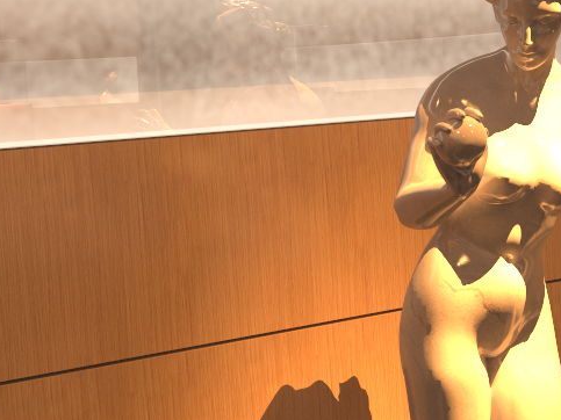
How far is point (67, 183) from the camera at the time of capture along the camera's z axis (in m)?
2.35

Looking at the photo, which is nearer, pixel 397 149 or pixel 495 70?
pixel 495 70

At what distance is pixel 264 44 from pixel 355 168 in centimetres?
41

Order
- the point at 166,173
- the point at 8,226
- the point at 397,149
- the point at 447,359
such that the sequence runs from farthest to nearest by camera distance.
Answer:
the point at 397,149 > the point at 166,173 > the point at 8,226 > the point at 447,359

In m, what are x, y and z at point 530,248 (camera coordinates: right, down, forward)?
(0.53, 0.08, 2.19)

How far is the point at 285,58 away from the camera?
2.58 meters

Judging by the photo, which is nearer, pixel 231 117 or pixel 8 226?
pixel 8 226

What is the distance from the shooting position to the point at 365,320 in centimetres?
275

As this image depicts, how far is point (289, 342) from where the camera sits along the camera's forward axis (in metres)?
2.65

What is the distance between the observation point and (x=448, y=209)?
199 centimetres

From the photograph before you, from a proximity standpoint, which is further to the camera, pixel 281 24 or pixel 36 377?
pixel 281 24

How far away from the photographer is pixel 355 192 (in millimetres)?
2705

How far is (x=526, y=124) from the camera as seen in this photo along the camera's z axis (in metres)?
2.13

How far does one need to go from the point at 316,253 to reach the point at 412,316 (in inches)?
20.4

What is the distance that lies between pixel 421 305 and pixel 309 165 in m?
0.60

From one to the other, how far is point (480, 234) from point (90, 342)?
925 mm

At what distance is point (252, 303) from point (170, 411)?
12.8 inches

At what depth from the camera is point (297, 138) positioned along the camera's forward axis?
8.56 feet

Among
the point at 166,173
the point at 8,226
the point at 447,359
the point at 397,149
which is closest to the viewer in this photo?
the point at 447,359

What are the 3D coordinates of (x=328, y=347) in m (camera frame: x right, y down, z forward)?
(0.12, 0.35, 2.70)

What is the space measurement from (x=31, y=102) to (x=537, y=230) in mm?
1140

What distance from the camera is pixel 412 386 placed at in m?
2.21

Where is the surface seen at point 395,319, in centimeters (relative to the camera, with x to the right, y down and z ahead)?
(31, 29, 280)
